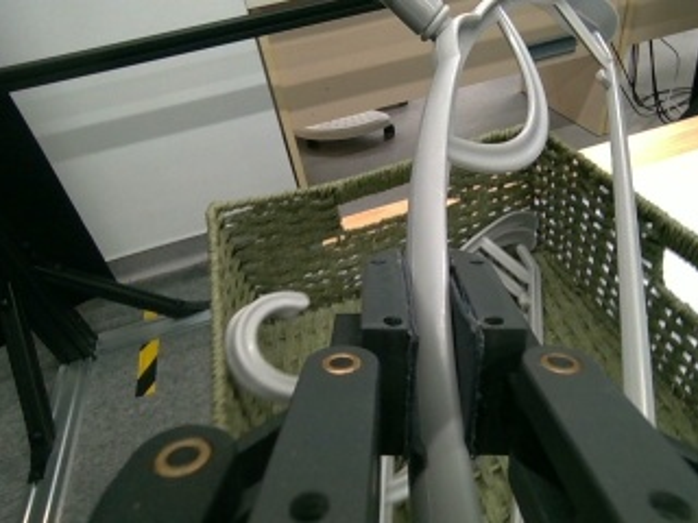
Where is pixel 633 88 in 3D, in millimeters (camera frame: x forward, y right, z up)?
(1750, 1097, 668)

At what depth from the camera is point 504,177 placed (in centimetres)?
38.5

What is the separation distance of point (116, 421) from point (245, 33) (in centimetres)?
91.0

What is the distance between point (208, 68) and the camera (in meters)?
1.266

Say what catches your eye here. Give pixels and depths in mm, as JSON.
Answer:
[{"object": "basket", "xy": [284, 234], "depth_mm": 369}]

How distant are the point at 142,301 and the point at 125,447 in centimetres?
37.3

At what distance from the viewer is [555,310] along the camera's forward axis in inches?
14.11

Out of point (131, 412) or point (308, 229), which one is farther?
point (131, 412)

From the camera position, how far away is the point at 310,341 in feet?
1.252

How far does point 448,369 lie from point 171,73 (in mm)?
1351

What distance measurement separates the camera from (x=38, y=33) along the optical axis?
1122 mm

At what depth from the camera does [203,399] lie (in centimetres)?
113.8

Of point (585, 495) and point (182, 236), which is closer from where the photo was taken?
point (585, 495)

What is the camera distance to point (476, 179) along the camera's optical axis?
381mm

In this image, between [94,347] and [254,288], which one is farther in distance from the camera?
[94,347]

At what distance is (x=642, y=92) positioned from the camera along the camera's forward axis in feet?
5.781

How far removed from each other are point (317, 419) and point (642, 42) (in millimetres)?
1931

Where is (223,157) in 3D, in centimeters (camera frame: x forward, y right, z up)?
(140.7, -36.4, 30.3)
